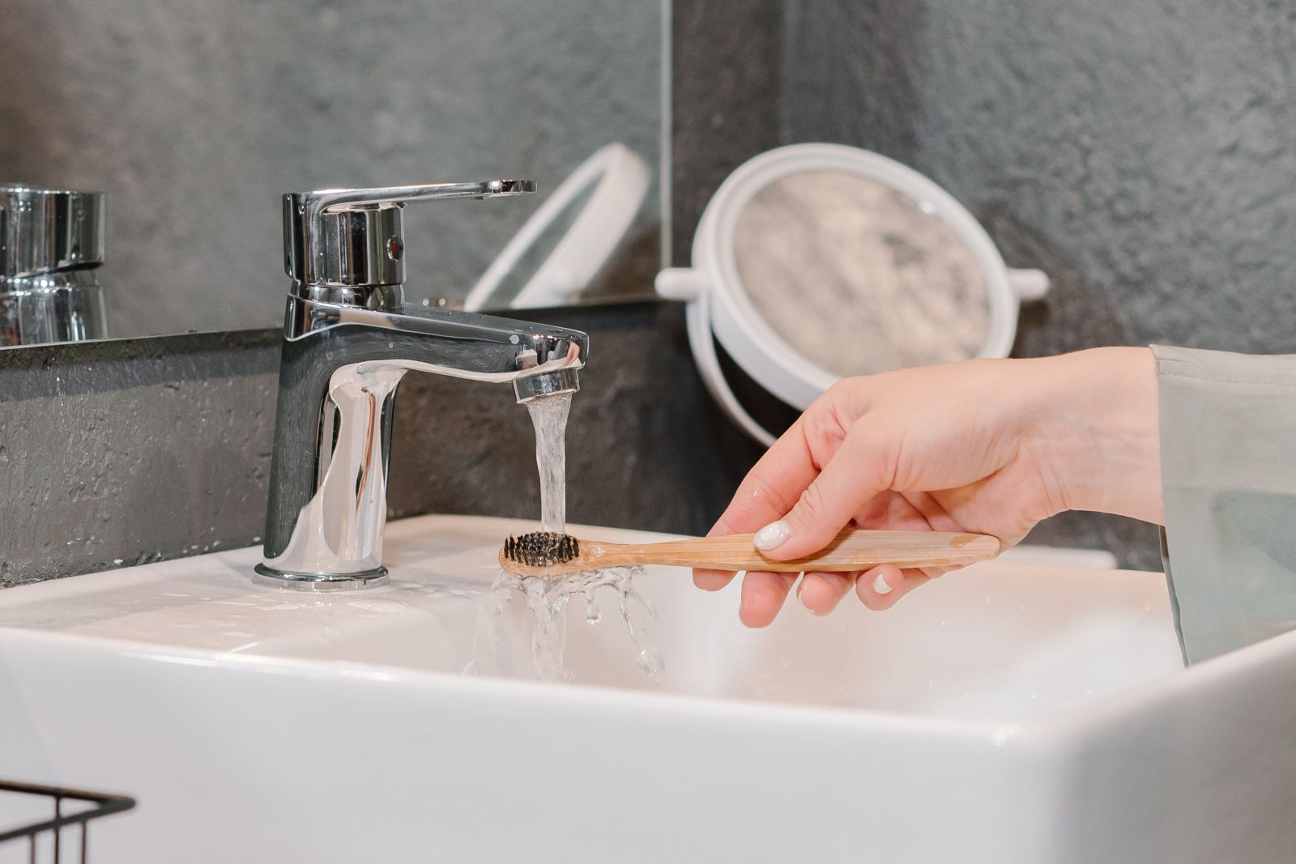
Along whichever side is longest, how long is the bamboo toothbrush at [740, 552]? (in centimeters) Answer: 18.0 cm
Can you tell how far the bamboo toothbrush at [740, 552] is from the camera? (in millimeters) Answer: 718 mm
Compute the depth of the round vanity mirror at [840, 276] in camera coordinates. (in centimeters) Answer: 101.6 cm
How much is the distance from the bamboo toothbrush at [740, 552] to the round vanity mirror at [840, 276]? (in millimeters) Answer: 329 mm
